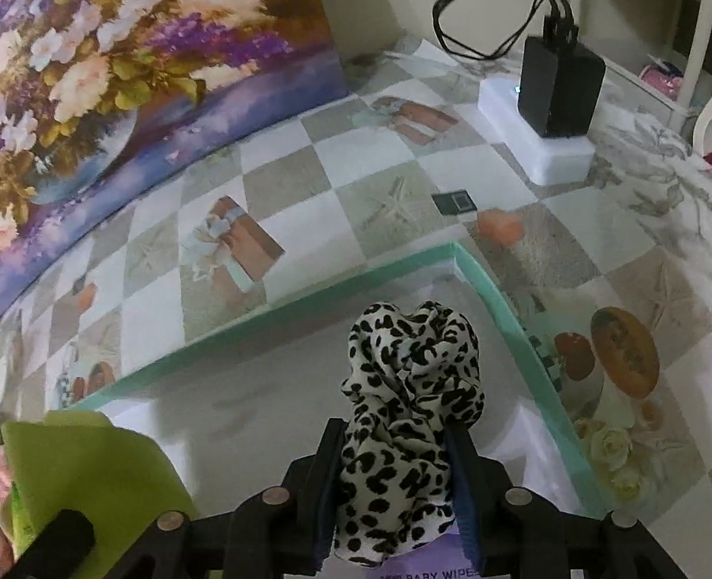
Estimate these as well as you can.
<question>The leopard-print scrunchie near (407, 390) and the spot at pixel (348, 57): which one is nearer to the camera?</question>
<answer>The leopard-print scrunchie near (407, 390).</answer>
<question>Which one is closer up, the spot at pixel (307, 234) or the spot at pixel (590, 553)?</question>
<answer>The spot at pixel (590, 553).</answer>
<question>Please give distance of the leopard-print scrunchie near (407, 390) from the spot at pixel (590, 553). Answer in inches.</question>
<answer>Roughly 3.0 in.</answer>
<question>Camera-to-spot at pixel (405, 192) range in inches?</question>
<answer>Roughly 9.1 in.</answer>
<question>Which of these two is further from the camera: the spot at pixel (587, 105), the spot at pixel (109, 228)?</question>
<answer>The spot at pixel (109, 228).</answer>
